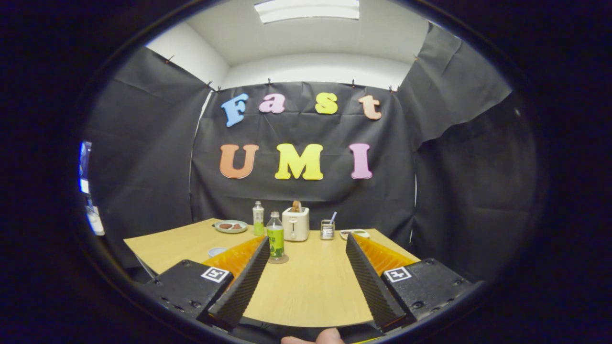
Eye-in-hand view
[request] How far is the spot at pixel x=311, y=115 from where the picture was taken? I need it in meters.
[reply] 1.092 meters
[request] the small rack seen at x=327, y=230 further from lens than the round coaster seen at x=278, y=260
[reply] yep
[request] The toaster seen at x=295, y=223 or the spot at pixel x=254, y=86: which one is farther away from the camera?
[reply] the spot at pixel x=254, y=86
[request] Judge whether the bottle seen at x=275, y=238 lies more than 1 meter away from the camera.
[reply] nope
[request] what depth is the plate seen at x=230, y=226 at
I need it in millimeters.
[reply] 769 millimeters
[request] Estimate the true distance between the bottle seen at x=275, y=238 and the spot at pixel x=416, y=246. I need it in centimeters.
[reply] 101.8 centimeters
